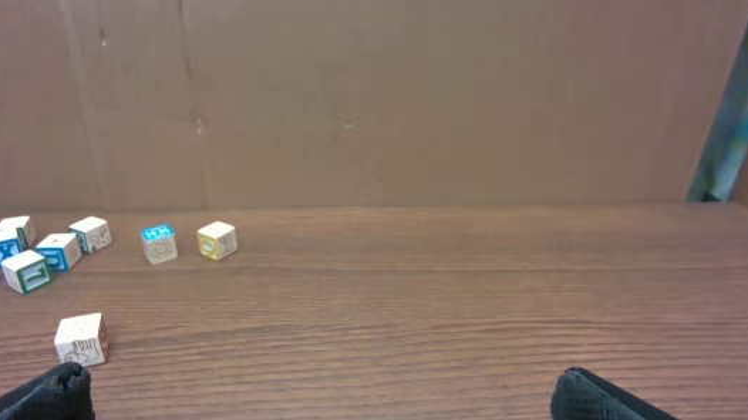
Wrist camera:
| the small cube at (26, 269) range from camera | 0.451 m |
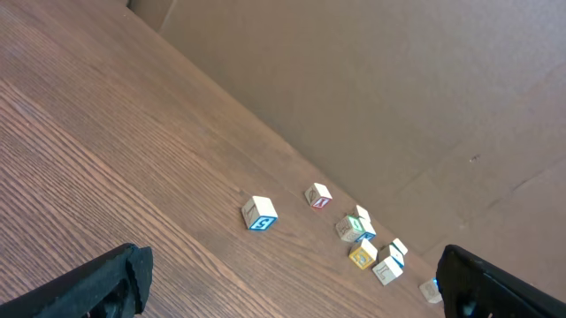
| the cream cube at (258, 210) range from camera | 0.347 m |
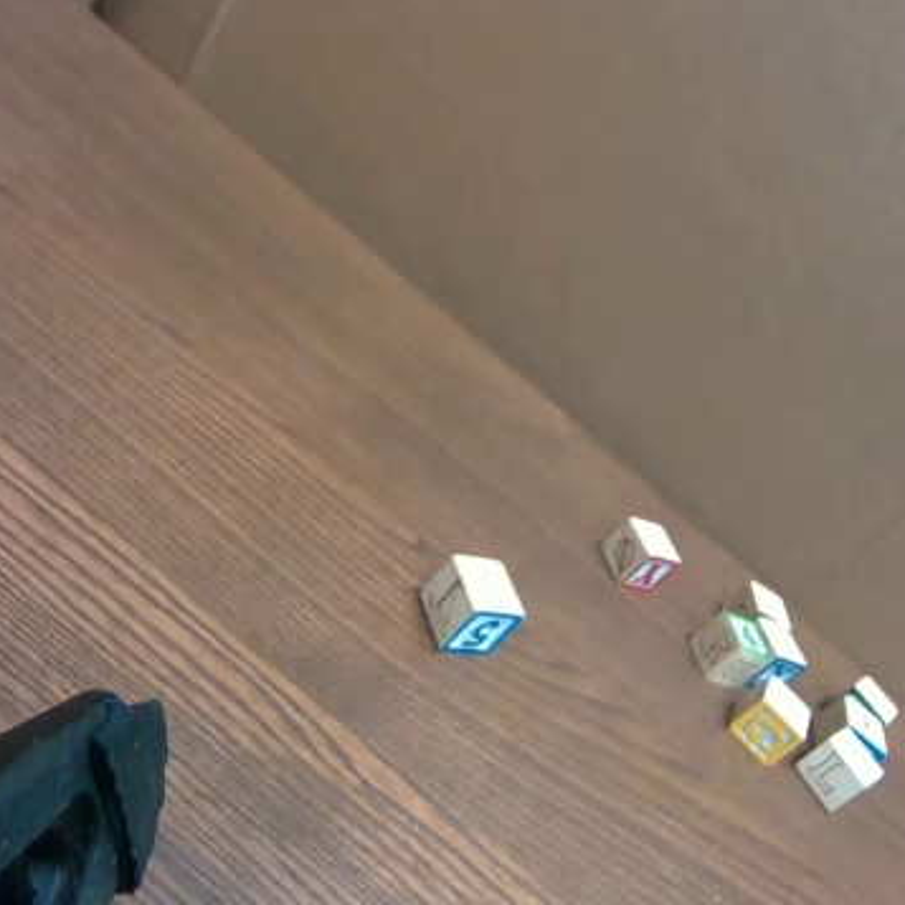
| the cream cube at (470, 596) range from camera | 0.346 m |
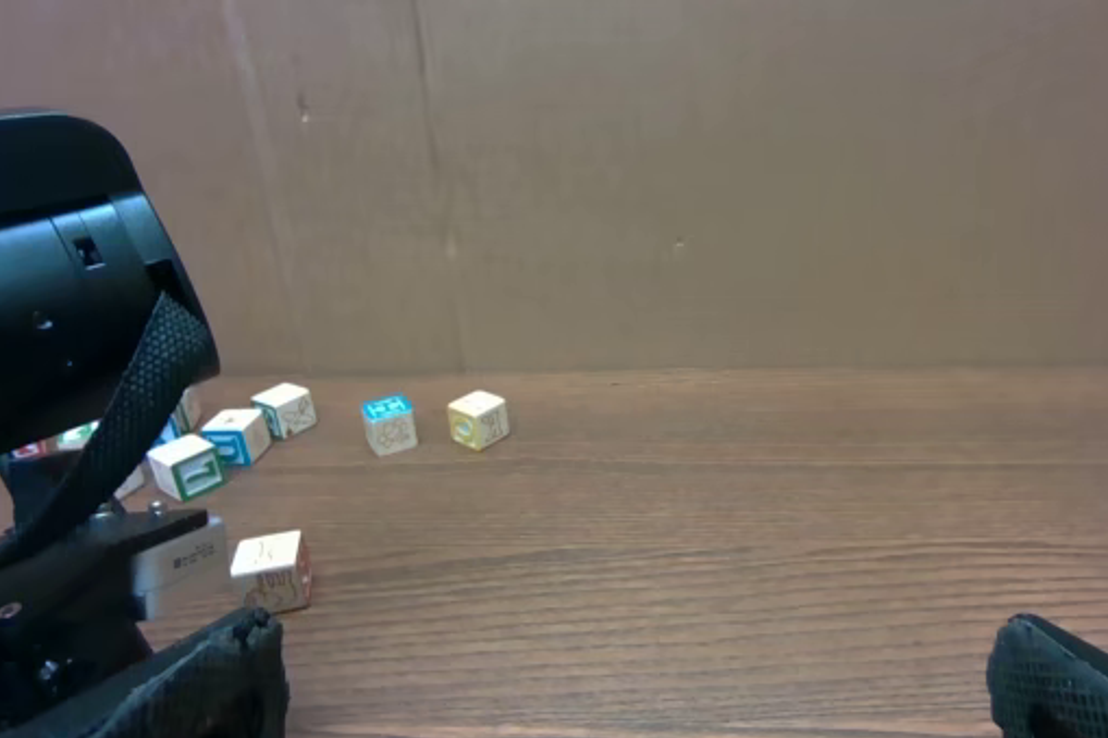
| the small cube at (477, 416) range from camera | 0.501 m |
